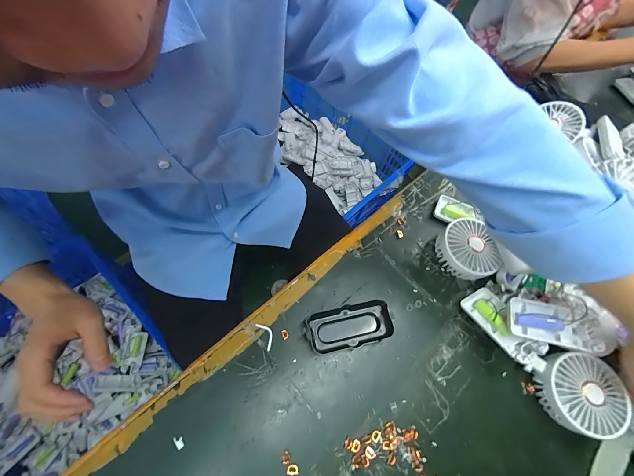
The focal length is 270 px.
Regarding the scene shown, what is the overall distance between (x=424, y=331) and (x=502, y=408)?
0.398ft

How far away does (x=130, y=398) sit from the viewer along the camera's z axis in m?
0.65

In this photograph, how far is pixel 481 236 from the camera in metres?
0.39

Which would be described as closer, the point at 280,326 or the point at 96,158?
the point at 96,158

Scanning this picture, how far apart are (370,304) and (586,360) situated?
25.6 cm

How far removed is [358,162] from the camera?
1.05m

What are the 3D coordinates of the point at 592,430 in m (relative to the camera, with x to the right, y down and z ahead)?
(0.302, 0.211, 0.295)

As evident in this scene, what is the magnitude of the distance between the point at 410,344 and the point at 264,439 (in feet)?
0.69

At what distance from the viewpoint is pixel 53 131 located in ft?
0.72

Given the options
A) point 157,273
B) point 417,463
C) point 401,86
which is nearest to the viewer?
point 401,86

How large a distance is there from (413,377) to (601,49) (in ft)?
2.62

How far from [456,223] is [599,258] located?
0.17m

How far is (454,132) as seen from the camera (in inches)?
8.27

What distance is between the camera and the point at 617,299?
0.859 feet

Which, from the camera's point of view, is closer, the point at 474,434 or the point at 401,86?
the point at 401,86

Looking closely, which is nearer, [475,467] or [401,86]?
[401,86]

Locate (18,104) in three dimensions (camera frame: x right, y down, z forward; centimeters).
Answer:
(-22.4, -10.0, 20.2)

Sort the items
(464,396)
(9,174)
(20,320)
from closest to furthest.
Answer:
(9,174), (464,396), (20,320)

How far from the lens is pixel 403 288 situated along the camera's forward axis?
0.39 metres

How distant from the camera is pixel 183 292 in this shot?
1.541ft

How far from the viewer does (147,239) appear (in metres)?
0.47

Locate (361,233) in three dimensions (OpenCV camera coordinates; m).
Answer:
(0.069, -0.007, 0.423)
